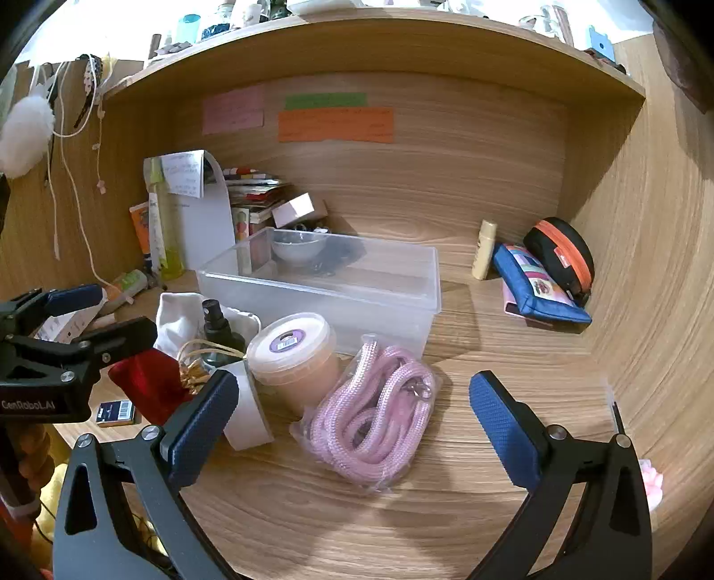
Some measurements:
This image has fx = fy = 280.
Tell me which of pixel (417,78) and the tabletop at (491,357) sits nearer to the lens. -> I'd say the tabletop at (491,357).
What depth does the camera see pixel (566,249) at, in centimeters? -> Roughly 28.8 centimeters.
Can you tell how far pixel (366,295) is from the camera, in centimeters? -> Approximately 39.3 centimeters.
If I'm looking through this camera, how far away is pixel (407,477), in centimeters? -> It's 16.7 centimeters away.
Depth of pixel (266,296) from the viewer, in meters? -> 0.267 meters.
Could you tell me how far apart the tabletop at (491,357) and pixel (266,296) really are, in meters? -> They're about 0.253 meters apart.
